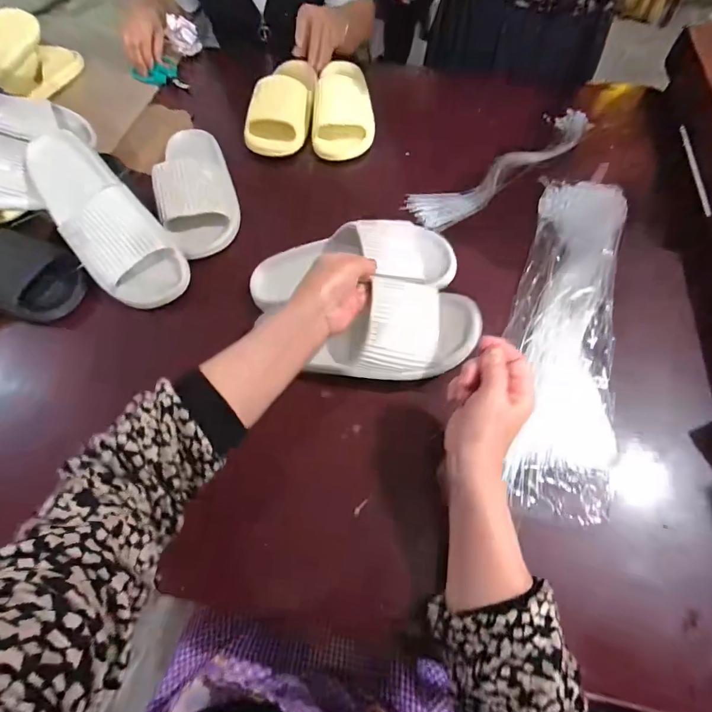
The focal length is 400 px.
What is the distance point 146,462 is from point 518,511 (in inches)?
14.02

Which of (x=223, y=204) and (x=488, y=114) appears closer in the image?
(x=223, y=204)

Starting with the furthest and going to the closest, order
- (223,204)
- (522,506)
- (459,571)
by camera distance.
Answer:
1. (223,204)
2. (522,506)
3. (459,571)

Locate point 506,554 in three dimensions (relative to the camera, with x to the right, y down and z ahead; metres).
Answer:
(0.123, 0.163, 0.324)

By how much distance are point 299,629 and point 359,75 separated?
3.079 ft

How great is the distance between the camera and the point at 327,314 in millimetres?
380

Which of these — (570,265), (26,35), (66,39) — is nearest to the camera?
(570,265)

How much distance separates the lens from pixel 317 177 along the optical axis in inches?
26.06

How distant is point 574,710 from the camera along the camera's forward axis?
0.950ft

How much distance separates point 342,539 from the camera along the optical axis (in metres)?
0.558

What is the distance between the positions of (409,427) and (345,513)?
6.04 inches

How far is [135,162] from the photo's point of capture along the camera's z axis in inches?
26.96

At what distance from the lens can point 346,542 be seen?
0.556 metres

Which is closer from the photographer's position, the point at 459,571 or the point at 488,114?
the point at 459,571

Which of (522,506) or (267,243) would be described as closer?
(522,506)

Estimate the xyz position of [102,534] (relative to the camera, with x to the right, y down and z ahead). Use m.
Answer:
(-0.160, 0.112, 0.249)

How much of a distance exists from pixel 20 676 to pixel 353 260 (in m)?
0.357

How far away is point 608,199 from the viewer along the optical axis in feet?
1.820

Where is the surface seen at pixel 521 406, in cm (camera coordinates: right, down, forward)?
(14.5, 4.4, 34.7)

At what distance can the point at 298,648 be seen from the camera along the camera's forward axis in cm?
51.6

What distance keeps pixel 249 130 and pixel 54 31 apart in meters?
0.889

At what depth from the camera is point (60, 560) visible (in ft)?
0.733

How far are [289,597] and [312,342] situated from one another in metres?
0.384
